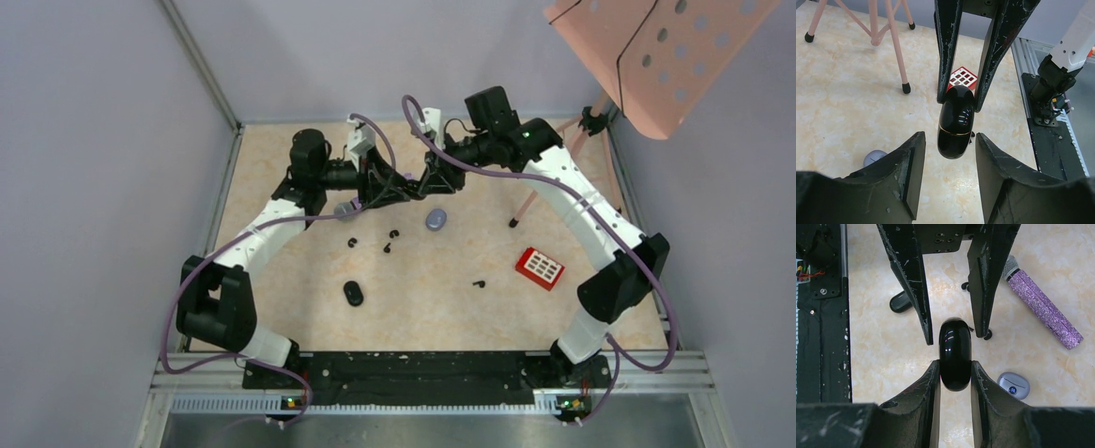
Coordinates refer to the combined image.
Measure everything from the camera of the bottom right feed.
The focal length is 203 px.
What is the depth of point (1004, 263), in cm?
13.1
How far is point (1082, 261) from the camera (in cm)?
43.9
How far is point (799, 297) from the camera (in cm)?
46.4
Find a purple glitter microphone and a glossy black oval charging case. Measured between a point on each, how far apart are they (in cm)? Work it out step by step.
Purple glitter microphone: pixel (1041, 307), depth ≈ 39.1 cm
Glossy black oval charging case: pixel (955, 349), depth ≈ 13.4 cm
Gap in the image plane ≈ 17.1 cm
Depth gap = 39.1 - 13.4 = 25.7 cm
Distance = √(gap in the image plane² + depth gap²) = √(17.1² + 25.7²) = 30.9 cm
